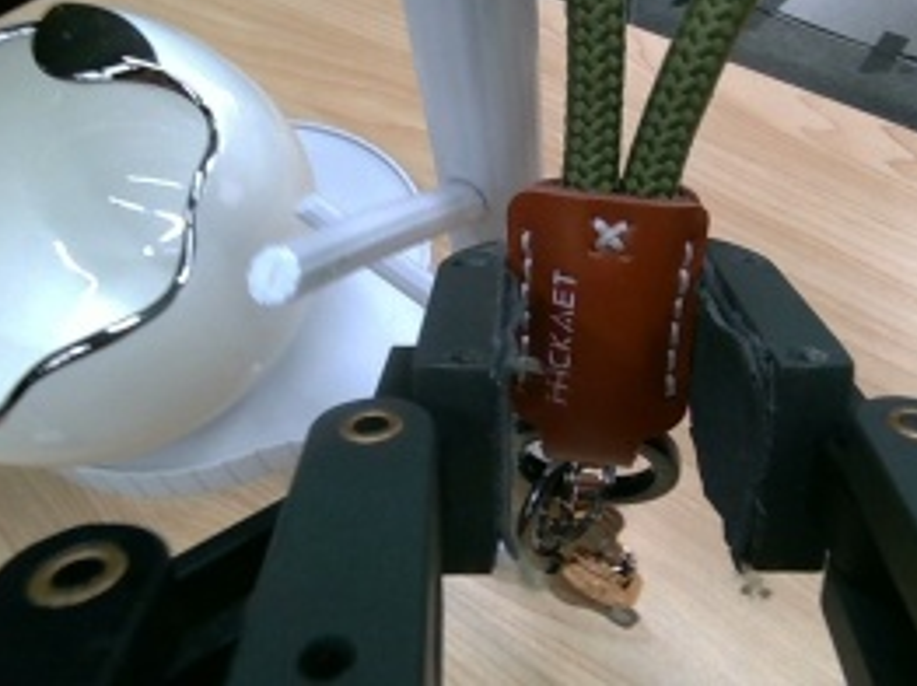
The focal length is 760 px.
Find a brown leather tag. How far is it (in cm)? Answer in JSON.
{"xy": [603, 250], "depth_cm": 9.0}
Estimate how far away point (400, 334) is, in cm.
26.2
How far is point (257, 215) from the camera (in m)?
0.200
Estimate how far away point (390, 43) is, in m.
0.392
